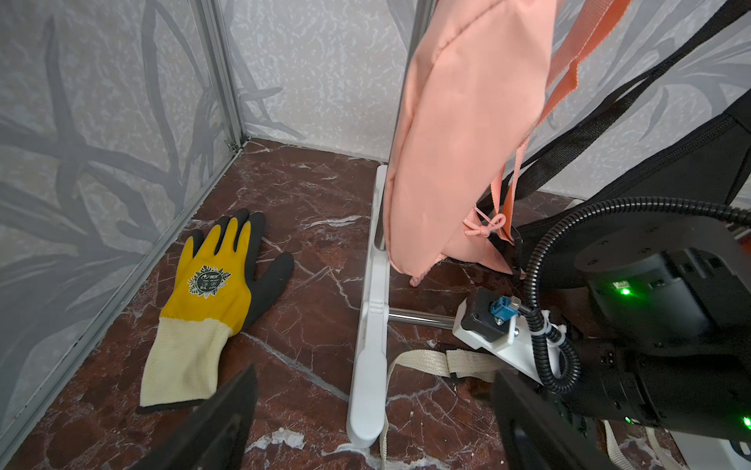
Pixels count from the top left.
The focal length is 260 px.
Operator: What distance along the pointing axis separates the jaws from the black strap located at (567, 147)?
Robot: Counting only the direction the gripper points, the black strap located at (567, 147) is ahead of the jaw tips by 0.204 metres.
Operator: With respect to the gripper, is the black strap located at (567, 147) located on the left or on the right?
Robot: To reach the black strap located at (567, 147), the hand has to go right.
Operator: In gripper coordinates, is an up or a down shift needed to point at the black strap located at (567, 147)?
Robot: To aim directly at the black strap located at (567, 147), the end effector must shift, in its own frame, up.
